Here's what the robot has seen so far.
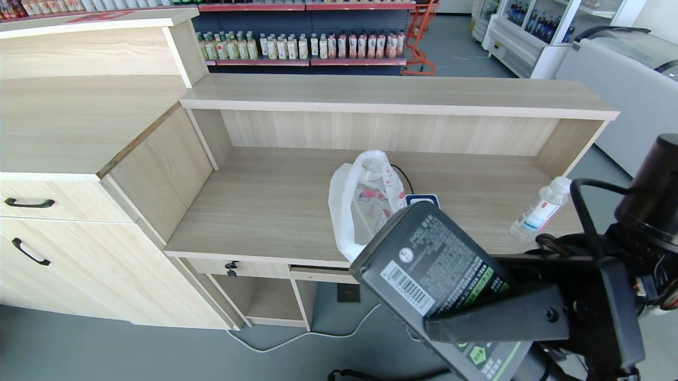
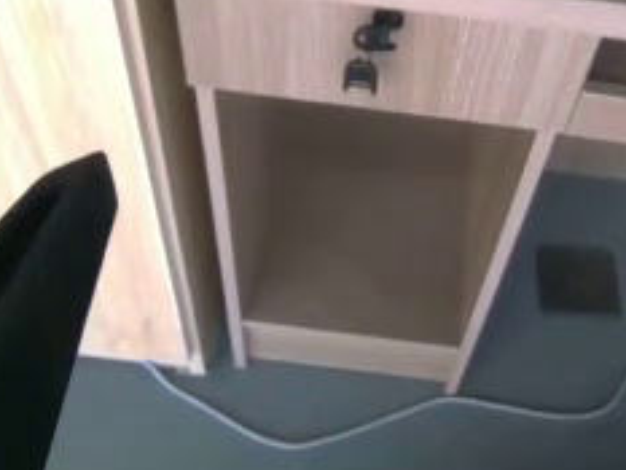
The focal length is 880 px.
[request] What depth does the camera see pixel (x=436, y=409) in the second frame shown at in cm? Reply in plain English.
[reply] Seen from the camera, pixel (x=436, y=409) in the second frame shown lies at a depth of 115.5 cm.
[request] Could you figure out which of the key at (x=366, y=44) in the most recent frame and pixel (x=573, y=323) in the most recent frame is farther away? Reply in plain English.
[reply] Of the key at (x=366, y=44) in the most recent frame and pixel (x=573, y=323) in the most recent frame, the camera is farther from pixel (x=573, y=323) in the most recent frame.
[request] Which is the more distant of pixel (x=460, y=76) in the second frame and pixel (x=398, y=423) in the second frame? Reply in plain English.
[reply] Comparing pixel (x=398, y=423) in the second frame and pixel (x=460, y=76) in the second frame, the more distant object is pixel (x=398, y=423) in the second frame.
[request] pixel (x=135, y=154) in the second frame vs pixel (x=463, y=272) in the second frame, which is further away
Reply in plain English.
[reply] Between pixel (x=463, y=272) in the second frame and pixel (x=135, y=154) in the second frame, the one that lies farther from the camera is pixel (x=463, y=272) in the second frame.
